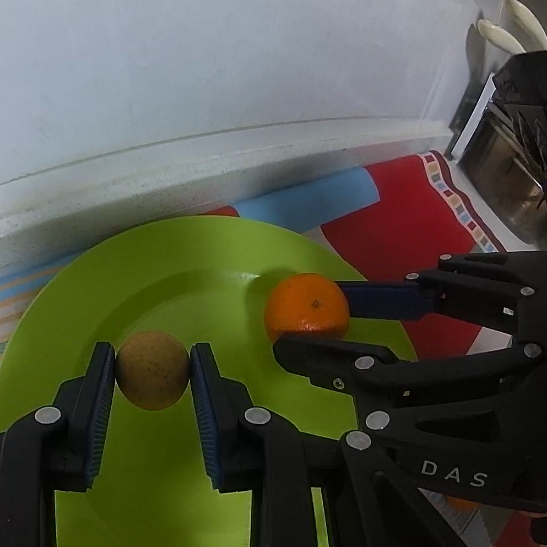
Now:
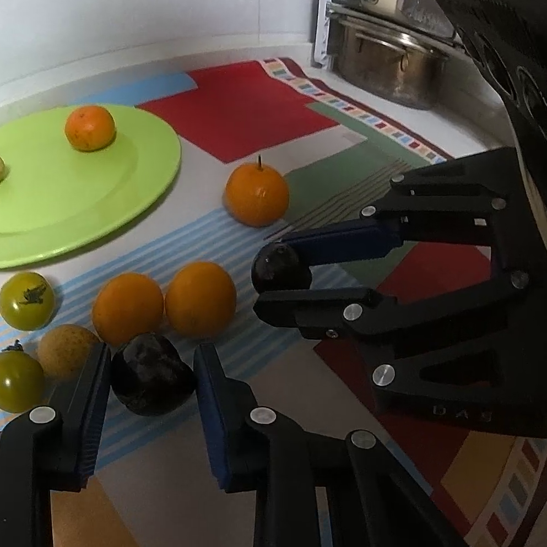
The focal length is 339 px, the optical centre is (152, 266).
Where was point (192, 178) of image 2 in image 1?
hidden
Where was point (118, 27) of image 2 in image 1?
[324, 88]
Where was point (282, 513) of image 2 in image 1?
on the gripper
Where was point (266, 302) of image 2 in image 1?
moved
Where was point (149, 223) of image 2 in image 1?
hidden
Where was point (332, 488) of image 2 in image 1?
on the gripper
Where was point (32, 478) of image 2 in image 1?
on the gripper
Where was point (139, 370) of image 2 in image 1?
moved
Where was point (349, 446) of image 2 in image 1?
on the gripper
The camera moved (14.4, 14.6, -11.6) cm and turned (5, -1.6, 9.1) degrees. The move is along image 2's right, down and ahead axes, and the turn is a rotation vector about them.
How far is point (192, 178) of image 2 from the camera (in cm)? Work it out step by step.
Same point in image 1: hidden, so can't triangulate
Depth by eye ≈ 24.2 cm
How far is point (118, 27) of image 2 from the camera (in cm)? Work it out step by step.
Same point in image 1: (324, 88)
Lens distortion: too large to triangulate
Depth by eye ≈ 31.3 cm
